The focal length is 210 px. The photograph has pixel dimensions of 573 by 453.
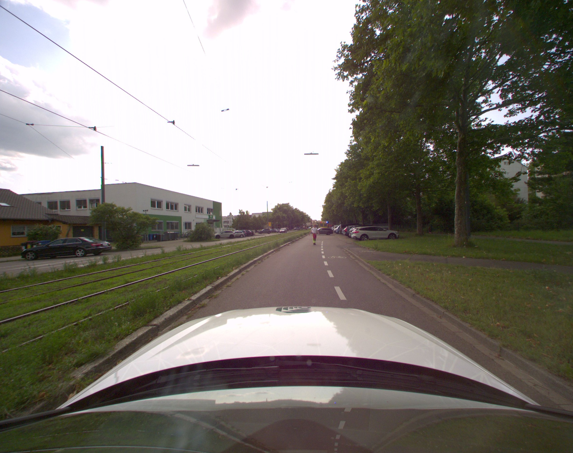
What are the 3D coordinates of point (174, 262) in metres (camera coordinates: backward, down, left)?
(-10.44, 1.77, 5.63)

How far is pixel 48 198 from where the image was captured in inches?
1424

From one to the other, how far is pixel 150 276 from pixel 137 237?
1885 cm

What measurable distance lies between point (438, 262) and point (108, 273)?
39.0 ft

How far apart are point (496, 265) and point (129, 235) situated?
26957 millimetres

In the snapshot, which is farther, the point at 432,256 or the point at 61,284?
the point at 432,256

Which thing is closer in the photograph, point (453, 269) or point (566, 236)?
point (453, 269)

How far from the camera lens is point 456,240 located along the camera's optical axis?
10931 millimetres

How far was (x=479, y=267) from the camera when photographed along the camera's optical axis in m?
6.35

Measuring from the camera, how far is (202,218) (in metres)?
52.3

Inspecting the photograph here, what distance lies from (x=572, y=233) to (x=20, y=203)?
5291 cm

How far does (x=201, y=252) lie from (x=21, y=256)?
1515cm

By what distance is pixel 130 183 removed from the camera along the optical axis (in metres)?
33.8

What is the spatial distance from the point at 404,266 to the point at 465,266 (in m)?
1.70

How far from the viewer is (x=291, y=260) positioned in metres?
9.69

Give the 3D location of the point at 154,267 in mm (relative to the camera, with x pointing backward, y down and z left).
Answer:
(-9191, 1781, 5820)

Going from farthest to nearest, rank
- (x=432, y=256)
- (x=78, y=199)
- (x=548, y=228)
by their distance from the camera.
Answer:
(x=78, y=199) > (x=548, y=228) > (x=432, y=256)

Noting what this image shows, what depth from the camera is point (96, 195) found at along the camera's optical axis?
114 ft

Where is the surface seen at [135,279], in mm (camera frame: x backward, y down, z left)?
(-7003, 1735, 5055)

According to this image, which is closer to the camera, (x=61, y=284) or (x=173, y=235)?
(x=61, y=284)

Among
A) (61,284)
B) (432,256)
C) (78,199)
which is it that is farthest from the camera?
(78,199)

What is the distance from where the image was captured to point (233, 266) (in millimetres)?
7831

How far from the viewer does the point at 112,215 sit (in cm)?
2083
